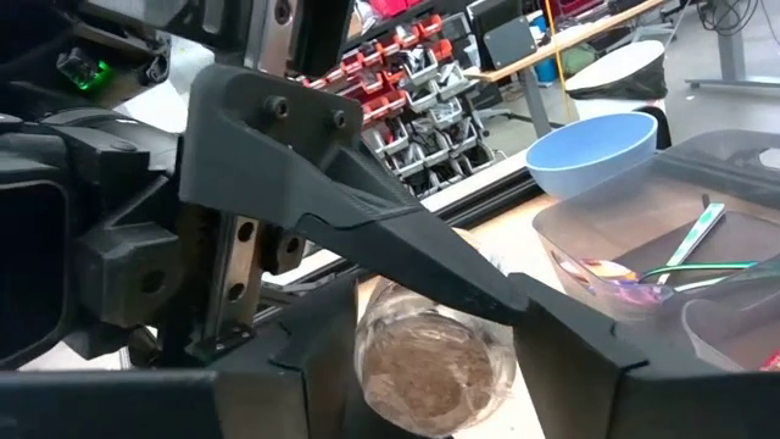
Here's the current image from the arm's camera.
Tell the distance of the fingers tips to the small jar. Answer: 2.0 centimetres
